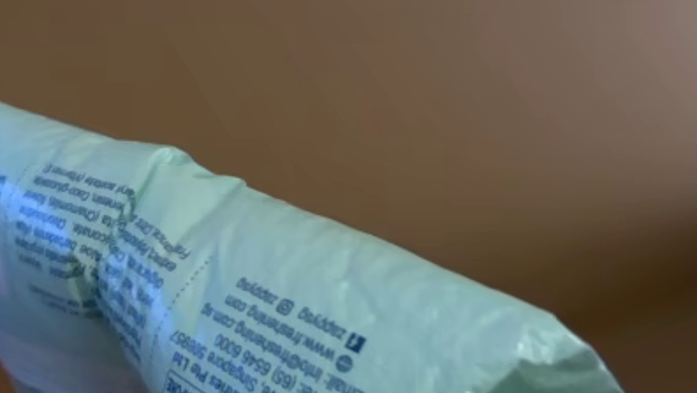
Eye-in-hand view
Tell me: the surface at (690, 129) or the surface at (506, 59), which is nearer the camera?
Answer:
Pretty sure it's the surface at (506, 59).
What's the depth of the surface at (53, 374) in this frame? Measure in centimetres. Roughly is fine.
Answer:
It's about 10 centimeters away.
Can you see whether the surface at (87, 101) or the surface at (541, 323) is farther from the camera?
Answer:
I'd go with the surface at (87, 101).
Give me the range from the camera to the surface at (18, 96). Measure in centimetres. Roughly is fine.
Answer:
25 centimeters.
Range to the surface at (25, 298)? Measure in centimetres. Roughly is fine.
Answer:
About 9 centimeters from the camera.
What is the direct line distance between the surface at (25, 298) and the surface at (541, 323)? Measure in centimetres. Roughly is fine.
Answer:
About 8 centimeters apart.
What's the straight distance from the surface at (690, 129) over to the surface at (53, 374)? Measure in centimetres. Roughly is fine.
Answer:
Best guess: 46 centimeters.
